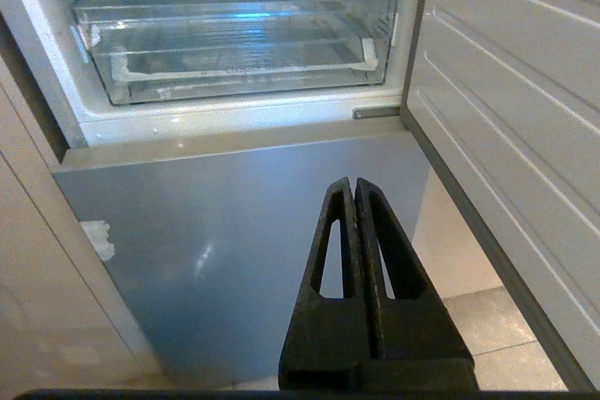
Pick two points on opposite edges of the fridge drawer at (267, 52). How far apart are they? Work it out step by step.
Actual size ~ 44.4 cm
Endpoints: (88, 52), (388, 52)
Size in the image = 388 - 88 = 300 px
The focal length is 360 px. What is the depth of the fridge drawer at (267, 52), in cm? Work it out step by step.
Distance from the camera = focal length * actual size / size in the image = 360 * 44.4 / 300 = 53.3 cm
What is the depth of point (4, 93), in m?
0.479
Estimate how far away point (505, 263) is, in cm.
33.0
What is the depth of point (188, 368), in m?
0.883
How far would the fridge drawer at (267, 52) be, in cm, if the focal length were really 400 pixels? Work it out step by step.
Distance from the camera = focal length * actual size / size in the image = 400 * 44.4 / 300 = 59.2 cm
